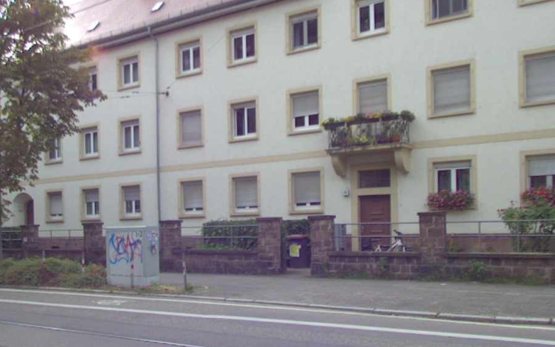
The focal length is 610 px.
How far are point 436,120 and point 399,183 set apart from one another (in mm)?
2329

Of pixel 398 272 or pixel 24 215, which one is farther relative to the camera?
pixel 24 215

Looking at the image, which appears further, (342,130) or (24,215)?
(24,215)

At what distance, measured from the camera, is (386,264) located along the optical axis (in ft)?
51.6

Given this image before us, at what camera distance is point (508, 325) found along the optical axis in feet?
30.3

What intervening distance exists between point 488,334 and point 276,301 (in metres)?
4.90

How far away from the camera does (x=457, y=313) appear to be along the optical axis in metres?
10.8

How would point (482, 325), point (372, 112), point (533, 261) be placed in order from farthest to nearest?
point (372, 112) → point (533, 261) → point (482, 325)

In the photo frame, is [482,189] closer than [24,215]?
Yes

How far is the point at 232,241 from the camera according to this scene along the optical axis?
18390 mm

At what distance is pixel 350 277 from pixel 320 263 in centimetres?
96

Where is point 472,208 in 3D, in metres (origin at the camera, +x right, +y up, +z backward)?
(6.13, -1.13, -20.76)

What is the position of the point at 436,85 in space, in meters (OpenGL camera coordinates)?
(5.16, 2.79, -21.75)

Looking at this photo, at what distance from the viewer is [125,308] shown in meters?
11.0

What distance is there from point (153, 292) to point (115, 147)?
634 inches

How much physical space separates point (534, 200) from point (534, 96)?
3.09m

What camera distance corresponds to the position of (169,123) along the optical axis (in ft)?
88.9

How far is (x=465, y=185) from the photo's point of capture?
2555 centimetres

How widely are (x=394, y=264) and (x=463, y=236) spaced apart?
599cm

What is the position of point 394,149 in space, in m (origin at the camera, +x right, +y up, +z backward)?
(3.93, 0.77, -22.04)

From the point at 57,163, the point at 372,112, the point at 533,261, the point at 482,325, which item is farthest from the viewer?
the point at 57,163

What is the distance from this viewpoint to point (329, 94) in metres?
23.4

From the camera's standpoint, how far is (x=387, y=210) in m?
22.3
